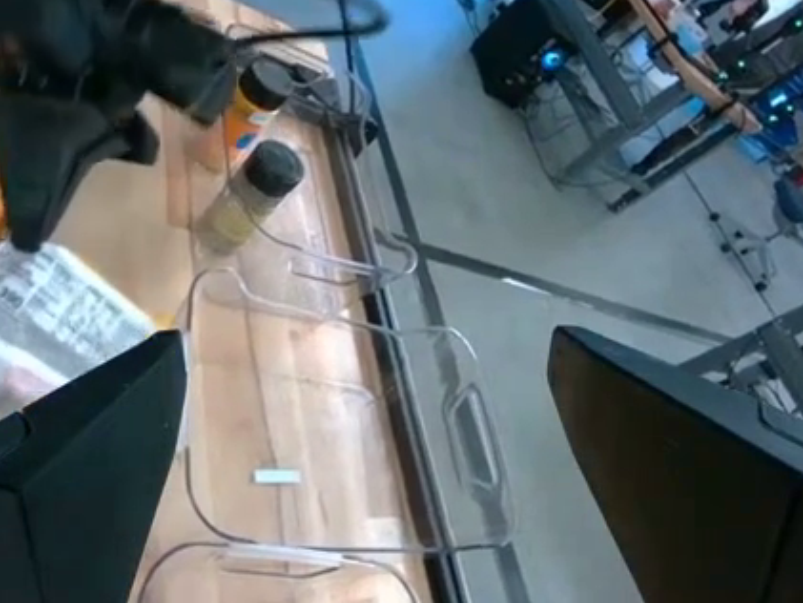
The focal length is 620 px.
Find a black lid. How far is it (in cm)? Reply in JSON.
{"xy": [275, 168], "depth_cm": 48.9}
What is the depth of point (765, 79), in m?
2.976
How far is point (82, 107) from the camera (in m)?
0.299
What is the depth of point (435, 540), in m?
0.501
